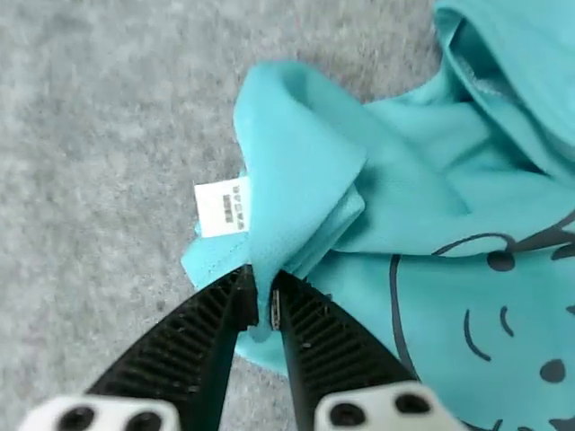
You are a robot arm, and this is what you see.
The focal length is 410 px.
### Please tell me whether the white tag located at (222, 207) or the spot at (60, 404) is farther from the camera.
The white tag located at (222, 207)

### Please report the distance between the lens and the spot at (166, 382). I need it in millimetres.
83 millimetres

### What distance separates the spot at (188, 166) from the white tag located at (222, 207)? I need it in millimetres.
20 millimetres

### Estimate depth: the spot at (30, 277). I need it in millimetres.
150 millimetres

